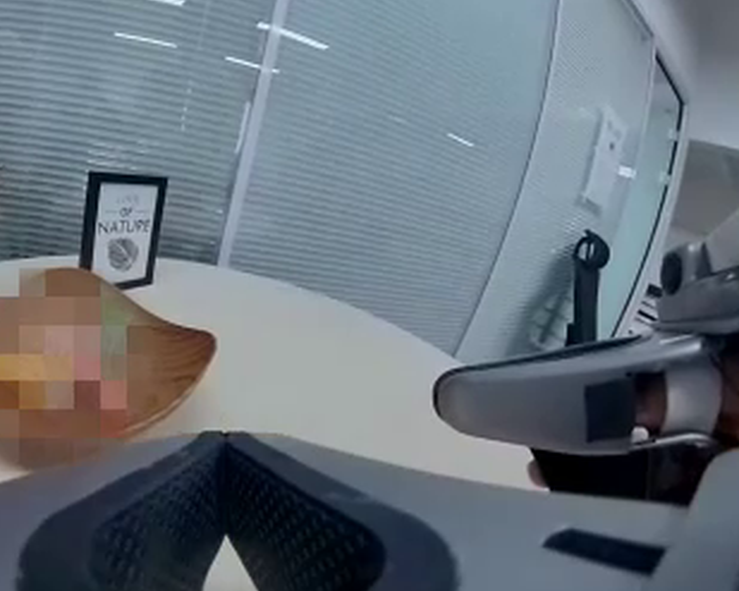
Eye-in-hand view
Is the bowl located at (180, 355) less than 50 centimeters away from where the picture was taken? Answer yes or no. Yes.
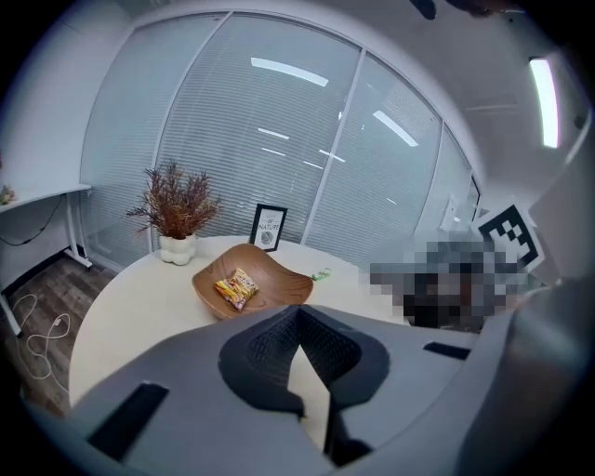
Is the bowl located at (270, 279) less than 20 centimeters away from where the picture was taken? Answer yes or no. No.
